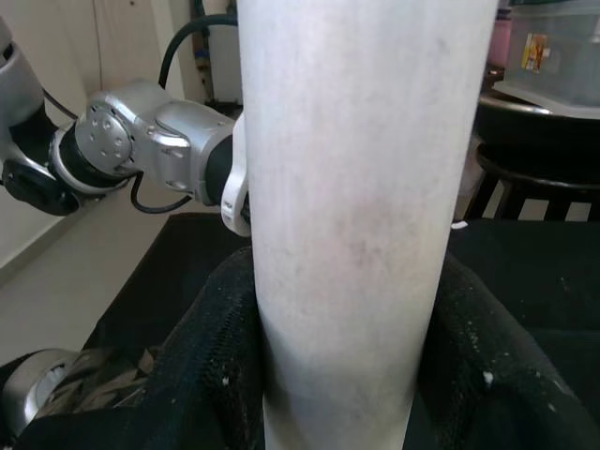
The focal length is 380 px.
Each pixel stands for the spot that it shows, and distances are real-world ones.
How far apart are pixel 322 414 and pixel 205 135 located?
181 millimetres

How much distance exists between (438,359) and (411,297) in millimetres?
15

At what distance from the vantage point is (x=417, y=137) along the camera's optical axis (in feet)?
0.173

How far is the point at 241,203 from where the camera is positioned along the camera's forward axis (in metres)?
0.205

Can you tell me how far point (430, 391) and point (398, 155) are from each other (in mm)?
46

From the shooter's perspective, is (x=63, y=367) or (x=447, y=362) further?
(x=63, y=367)

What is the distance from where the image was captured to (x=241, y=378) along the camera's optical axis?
0.062m

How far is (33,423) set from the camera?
0.271 m

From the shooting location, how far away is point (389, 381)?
6.8cm

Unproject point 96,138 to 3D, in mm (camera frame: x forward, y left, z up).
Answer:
(267, 144, 59)

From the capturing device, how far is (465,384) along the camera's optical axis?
0.060 metres

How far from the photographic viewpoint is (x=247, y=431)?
6.4 cm

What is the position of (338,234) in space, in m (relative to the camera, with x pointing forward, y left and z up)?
(0.055, -0.006, -0.002)

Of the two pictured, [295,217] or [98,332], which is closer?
[295,217]

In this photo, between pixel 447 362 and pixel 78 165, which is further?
pixel 78 165

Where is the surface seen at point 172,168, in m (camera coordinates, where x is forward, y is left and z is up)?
(0.235, 0.080, 0.033)

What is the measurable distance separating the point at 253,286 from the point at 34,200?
32.6 cm

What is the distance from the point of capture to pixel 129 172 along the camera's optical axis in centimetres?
28.5

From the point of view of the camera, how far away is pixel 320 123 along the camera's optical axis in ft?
0.171

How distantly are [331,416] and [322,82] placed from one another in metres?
0.059

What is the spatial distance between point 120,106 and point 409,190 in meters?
0.237
